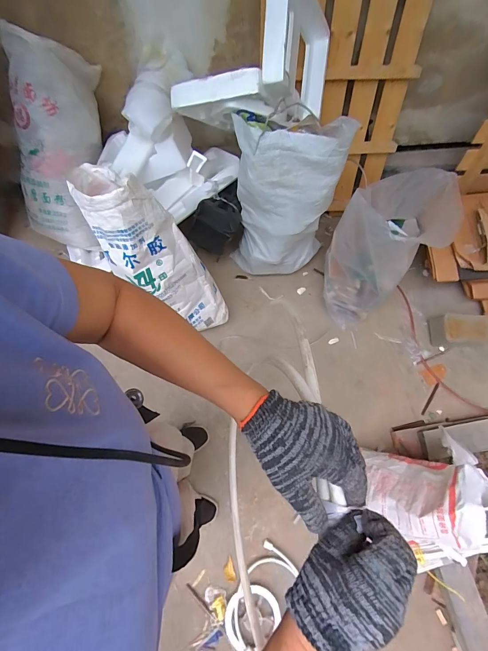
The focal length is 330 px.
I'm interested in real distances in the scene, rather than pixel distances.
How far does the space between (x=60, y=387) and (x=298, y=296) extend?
1.272m

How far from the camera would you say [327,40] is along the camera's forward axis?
1.089 metres

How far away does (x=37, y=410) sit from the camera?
186 mm

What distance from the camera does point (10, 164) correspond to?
1283 millimetres

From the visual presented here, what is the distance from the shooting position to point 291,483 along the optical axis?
0.966ft

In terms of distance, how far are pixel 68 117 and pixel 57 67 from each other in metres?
0.134

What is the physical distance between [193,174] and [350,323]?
2.721 ft

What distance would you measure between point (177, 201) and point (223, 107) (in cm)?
39.1

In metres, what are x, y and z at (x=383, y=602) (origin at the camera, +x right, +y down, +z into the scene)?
(0.104, 0.207, 0.244)

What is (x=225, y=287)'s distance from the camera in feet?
4.581

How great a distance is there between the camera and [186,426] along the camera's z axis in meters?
1.200

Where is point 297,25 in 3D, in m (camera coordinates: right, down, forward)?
(0.167, -0.929, 1.009)

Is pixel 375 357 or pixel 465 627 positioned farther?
pixel 375 357

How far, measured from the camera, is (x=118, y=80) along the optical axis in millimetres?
1095

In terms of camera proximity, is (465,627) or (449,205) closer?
(465,627)

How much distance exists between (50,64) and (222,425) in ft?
3.940

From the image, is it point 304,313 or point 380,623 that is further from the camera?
point 304,313

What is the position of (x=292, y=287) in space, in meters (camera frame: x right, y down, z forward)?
(0.208, -0.162, 1.411)

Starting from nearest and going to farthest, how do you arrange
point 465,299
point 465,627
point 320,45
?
1. point 465,627
2. point 320,45
3. point 465,299

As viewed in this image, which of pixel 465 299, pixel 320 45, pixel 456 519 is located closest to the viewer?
pixel 456 519

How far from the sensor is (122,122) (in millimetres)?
1246

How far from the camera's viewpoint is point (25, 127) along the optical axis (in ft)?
3.302

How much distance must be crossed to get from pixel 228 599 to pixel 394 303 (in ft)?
4.056
